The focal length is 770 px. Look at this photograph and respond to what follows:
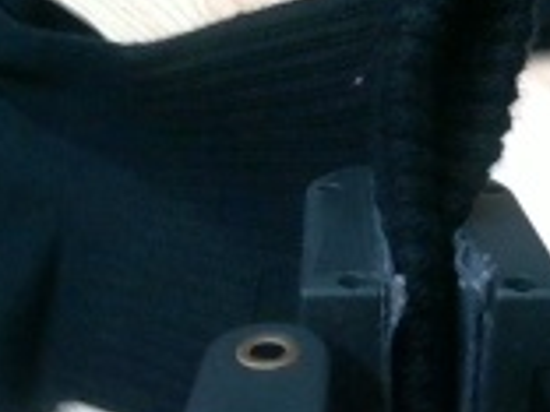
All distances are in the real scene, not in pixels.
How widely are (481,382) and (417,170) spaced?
0.083 ft

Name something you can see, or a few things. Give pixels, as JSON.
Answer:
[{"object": "sock", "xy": [181, 216]}]

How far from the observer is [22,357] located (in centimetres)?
25.6

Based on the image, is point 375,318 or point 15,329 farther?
point 15,329

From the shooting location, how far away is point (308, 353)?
7.1 cm

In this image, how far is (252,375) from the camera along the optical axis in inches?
2.70

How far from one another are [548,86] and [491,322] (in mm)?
269

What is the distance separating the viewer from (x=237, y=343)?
0.241ft

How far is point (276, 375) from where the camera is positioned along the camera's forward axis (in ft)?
0.225

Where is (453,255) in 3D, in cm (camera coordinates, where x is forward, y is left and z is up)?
(8.7, -2.1, -0.6)

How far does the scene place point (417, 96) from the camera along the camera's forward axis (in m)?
0.091

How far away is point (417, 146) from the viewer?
0.090m

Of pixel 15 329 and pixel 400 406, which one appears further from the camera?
pixel 15 329

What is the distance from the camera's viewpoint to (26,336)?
0.252m

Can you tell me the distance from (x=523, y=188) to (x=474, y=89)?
0.205 m

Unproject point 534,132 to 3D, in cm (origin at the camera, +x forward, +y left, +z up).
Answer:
(30.5, -10.5, 3.0)
